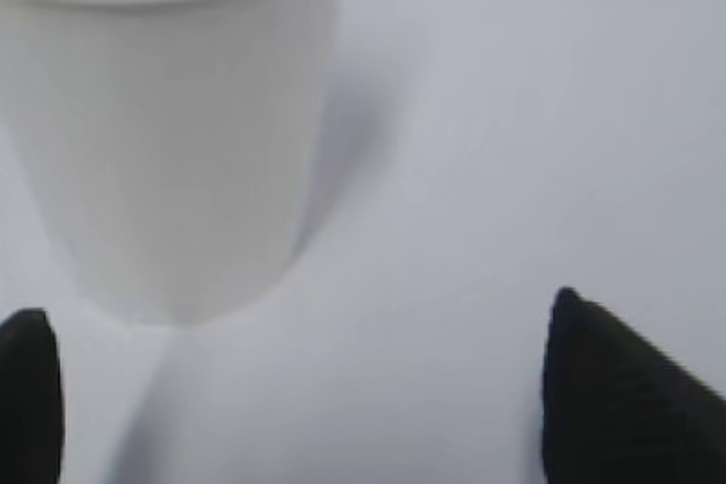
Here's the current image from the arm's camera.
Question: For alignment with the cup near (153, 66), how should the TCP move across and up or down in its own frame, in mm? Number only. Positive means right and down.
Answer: (-21, -34)

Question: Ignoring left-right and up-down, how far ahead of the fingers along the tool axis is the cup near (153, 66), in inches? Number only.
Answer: 1.1

